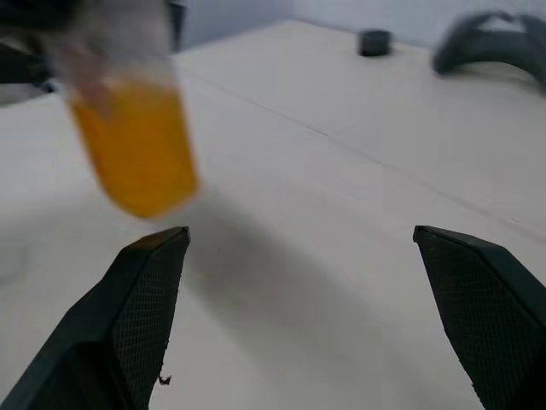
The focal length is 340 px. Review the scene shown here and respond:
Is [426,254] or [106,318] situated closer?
[106,318]

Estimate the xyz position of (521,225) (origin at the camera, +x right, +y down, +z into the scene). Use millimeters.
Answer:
(212, 18, 283)

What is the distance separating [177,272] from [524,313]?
0.250ft

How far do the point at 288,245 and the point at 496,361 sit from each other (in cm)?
22.6

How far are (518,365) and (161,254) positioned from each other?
0.245ft

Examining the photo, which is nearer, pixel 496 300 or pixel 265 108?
pixel 496 300

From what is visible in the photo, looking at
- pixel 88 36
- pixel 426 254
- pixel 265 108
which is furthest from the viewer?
pixel 265 108

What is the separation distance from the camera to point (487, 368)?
6.8cm

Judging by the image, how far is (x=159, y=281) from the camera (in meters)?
0.077

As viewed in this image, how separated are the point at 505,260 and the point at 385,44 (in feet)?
2.058

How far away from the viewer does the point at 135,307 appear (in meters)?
0.064

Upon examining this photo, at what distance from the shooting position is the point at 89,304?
0.199ft

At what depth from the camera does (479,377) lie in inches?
2.80

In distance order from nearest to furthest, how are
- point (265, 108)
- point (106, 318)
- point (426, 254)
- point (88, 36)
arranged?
point (106, 318), point (426, 254), point (88, 36), point (265, 108)

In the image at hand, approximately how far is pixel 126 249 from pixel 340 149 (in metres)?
0.355

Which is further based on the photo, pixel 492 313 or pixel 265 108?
pixel 265 108

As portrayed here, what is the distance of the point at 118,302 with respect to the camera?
6.1 cm

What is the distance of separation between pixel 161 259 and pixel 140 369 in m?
0.024

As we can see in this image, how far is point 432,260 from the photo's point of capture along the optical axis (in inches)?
3.63

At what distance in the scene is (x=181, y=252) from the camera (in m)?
0.093

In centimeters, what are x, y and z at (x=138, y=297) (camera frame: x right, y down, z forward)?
(-2.6, 1.8, 6.5)

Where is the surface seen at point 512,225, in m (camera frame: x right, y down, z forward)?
(0.205, 0.018, 0.284)

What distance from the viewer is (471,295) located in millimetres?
74
